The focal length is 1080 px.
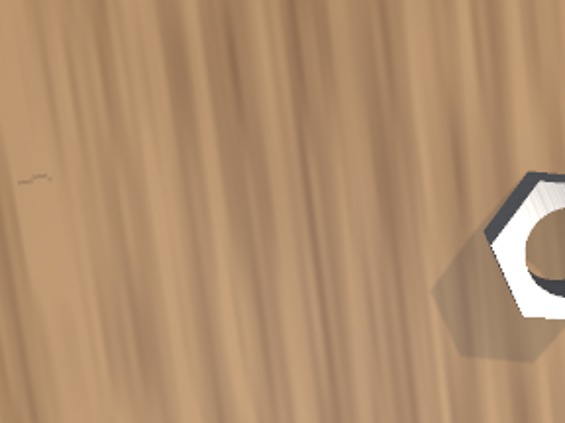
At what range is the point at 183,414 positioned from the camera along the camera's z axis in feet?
0.55

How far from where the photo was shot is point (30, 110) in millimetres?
160

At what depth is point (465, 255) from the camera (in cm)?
15.9

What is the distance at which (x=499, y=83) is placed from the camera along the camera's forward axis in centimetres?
15.4

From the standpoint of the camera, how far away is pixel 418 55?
0.507 ft

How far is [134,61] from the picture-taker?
0.517 feet

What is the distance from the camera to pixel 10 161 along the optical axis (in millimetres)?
161

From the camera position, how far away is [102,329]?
0.17 m
